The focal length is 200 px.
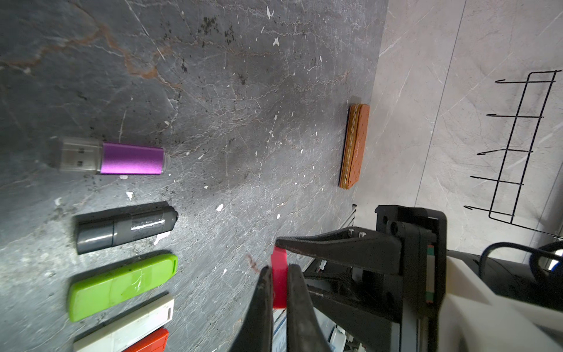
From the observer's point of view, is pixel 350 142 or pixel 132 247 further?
pixel 350 142

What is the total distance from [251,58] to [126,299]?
197mm

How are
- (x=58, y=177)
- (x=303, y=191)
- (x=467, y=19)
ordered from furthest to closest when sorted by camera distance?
(x=467, y=19) → (x=303, y=191) → (x=58, y=177)

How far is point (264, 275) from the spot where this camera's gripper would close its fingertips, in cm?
1.3

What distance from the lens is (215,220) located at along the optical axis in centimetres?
18.6

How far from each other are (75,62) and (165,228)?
100 mm

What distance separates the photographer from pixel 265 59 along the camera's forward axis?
0.653 feet

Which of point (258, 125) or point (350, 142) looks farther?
point (350, 142)

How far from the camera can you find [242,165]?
0.661ft

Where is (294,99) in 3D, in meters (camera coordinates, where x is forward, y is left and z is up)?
(0.257, -0.019, 0.084)

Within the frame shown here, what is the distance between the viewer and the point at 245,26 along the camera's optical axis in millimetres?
171

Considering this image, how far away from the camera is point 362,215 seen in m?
0.750

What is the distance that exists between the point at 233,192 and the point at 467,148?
676mm

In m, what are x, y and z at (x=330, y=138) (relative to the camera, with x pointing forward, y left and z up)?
(0.390, -0.098, 0.056)

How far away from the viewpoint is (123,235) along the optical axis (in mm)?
119

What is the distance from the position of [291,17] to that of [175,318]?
30.2 centimetres

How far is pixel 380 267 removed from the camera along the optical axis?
0.117 meters

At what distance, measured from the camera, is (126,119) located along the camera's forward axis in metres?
0.116

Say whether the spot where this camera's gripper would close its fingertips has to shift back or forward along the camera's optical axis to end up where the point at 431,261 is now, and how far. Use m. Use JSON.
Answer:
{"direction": "forward", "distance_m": 0.019}

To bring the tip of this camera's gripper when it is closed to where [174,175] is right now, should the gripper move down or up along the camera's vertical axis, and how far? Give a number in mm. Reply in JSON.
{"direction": "up", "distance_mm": 45}

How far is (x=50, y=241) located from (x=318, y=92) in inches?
12.13

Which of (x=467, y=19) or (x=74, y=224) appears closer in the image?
(x=74, y=224)

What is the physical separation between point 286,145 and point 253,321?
0.213 meters

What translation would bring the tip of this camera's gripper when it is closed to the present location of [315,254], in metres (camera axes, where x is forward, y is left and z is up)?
(0.032, -0.022, -0.001)

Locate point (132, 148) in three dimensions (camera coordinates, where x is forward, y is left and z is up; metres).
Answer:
(0.115, 0.086, 0.011)

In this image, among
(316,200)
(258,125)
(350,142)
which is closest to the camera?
(258,125)

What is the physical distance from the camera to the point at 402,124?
63.5 cm
